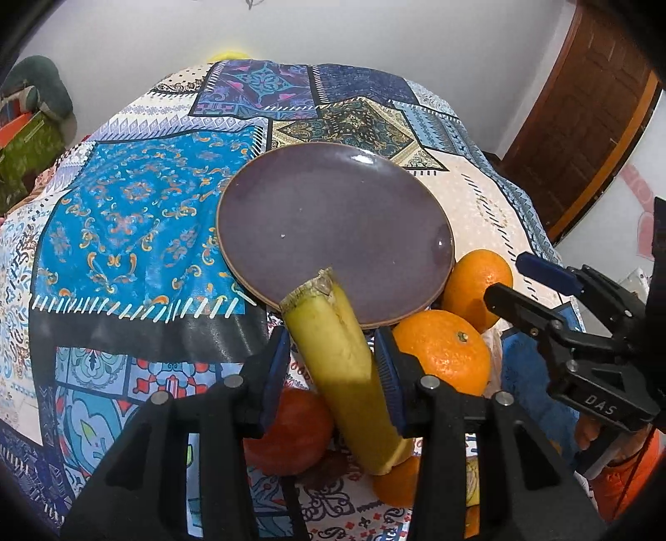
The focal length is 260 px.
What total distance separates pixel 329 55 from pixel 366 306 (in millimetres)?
1283

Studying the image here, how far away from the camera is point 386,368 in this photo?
88mm

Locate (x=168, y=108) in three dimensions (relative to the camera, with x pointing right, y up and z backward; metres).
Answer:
(-0.248, 0.240, -0.267)

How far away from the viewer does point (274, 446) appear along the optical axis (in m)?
0.090

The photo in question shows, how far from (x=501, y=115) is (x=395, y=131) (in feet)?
6.041

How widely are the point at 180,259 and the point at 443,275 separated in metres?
0.194

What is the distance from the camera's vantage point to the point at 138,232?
16.2cm

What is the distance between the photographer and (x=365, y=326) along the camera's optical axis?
5.73 inches

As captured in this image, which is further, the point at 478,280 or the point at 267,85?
the point at 267,85

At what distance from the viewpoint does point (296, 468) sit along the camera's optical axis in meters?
0.092

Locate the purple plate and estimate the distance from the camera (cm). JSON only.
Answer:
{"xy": [333, 224], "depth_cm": 20.7}

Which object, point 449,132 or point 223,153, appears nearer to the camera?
point 223,153

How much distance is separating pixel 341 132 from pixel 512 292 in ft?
0.920

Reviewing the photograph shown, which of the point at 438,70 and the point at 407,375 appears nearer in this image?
the point at 407,375

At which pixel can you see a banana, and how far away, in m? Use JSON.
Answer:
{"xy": [345, 374], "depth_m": 0.107}

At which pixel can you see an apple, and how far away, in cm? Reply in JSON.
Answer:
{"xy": [291, 433], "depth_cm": 9.3}

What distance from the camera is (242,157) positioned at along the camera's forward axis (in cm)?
22.9

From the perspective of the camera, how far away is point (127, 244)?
0.154 metres

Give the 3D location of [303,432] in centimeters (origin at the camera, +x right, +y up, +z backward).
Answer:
(-1.4, -7.2, -9.5)

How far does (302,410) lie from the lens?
10.1 centimetres
